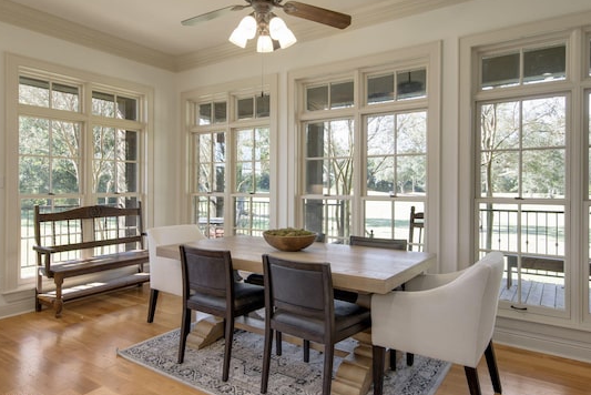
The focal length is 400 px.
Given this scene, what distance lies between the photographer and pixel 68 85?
4.19 m

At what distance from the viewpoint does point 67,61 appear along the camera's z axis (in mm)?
4061

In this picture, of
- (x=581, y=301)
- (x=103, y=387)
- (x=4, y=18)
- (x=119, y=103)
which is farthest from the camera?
(x=119, y=103)

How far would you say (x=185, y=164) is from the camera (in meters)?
5.22

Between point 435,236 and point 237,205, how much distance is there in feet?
7.81

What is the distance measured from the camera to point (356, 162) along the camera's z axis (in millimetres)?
3855

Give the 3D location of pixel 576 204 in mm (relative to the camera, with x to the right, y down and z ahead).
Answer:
(2038, 51, 2876)

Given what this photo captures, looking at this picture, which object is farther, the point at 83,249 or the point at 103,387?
the point at 83,249

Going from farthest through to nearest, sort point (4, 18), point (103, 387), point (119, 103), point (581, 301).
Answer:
point (119, 103), point (4, 18), point (581, 301), point (103, 387)

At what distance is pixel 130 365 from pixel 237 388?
0.83m

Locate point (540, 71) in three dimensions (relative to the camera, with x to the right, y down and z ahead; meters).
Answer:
(1.89, -0.97, 3.02)

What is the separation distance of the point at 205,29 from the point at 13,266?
9.82 ft

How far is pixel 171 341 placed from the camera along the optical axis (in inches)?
121

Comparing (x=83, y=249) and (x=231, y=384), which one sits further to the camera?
(x=83, y=249)

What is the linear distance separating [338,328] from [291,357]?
84 centimetres

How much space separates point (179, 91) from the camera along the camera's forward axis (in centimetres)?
523

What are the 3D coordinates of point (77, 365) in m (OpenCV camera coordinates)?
(-1.47, 1.12, 2.69)

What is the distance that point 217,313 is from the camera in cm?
255

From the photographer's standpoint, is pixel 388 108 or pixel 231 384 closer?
pixel 231 384

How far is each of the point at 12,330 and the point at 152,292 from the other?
114 centimetres

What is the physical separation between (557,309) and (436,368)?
3.69 feet

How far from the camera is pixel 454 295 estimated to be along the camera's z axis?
197 cm

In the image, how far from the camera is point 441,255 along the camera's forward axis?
338cm
